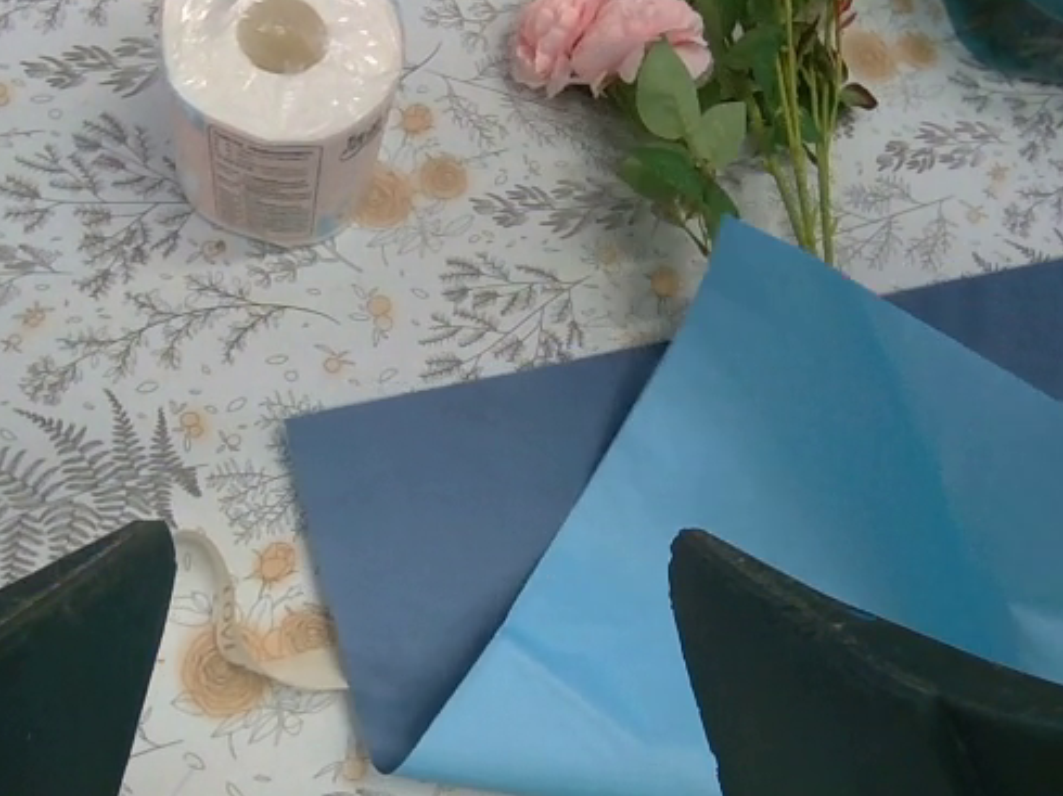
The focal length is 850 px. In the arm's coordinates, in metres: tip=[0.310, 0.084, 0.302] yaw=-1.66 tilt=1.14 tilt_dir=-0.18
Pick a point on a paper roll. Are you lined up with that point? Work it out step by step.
Paper roll: pixel (280, 29)
Going straight down, the gripper lands at: (314, 622)
Error right in the picture ≈ -0.030 m
Error up in the picture ≈ 0.250 m
Picture right, in the arm's axes = (cos(yaw), sin(yaw)) = (cos(-1.66), sin(-1.66)) = (-0.089, -0.996)
Picture up, in the arm's axes = (-sin(yaw), cos(yaw)) = (0.996, -0.089)
Move = error right × picture right + error up × picture up = -0.030 × (-0.089, -0.996) + 0.250 × (0.996, -0.089) = (0.252, 0.008) m
Target = tip + move = (0.310, 0.084) + (0.252, 0.008) = (0.562, 0.092) m
Distance to move = √(0.252² + 0.008²) = 0.252 m
Lined up (within 0.02 m)? 0.252 ≥ 0.02, so no
